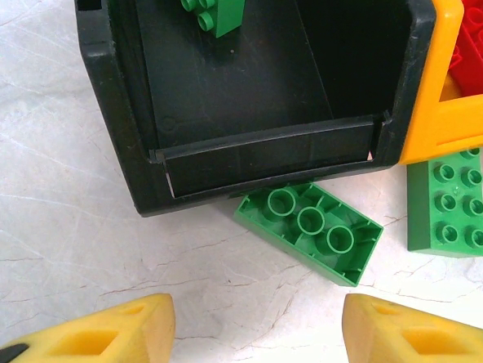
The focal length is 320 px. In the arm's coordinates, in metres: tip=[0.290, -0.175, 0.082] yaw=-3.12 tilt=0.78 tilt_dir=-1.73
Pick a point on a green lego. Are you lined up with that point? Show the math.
Green lego: at (218, 11)
Where the gripper would land, going straight down: (234, 304)
Error right in the picture ≈ -0.015 m
Error up in the picture ≈ 0.146 m
Picture right, in the arm's axes = (cos(yaw), sin(yaw)) = (cos(-3.12), sin(-3.12)) = (-1.000, -0.022)
Picture up, in the arm's axes = (-sin(yaw), cos(yaw)) = (0.022, -1.000)
Move = error right × picture right + error up × picture up = -0.015 × (-1.000, -0.022) + 0.146 × (0.022, -1.000) = (0.018, -0.146) m
Target = tip + move = (0.290, -0.175) + (0.018, -0.146) = (0.308, -0.321) m
Length of the move = √(0.018² + (-0.146)²) = 0.147 m
Lined up (within 0.02 m)? 0.147 ≥ 0.02, so no
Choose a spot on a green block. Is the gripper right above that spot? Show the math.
Green block: at (303, 220)
Where the gripper would land, going straight down: (234, 304)
Error right in the picture ≈ 0.031 m
Error up in the picture ≈ 0.039 m
Picture right, in the arm's axes = (cos(yaw), sin(yaw)) = (cos(-3.12), sin(-3.12)) = (-1.000, -0.022)
Picture up, in the arm's axes = (-sin(yaw), cos(yaw)) = (0.022, -1.000)
Move = error right × picture right + error up × picture up = 0.031 × (-1.000, -0.022) + 0.039 × (0.022, -1.000) = (-0.030, -0.040) m
Target = tip + move = (0.290, -0.175) + (-0.030, -0.040) = (0.260, -0.215) m
Length of the move = √((-0.030)² + (-0.040)²) = 0.050 m
Lined up (within 0.02 m)? 0.050 ≥ 0.02, so no
